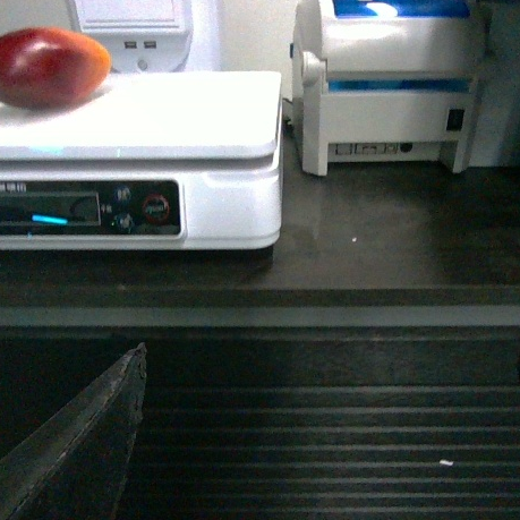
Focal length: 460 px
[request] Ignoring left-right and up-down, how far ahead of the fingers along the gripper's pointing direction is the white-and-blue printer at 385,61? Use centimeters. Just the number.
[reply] 38.0
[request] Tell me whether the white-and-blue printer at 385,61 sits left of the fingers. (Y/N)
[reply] N
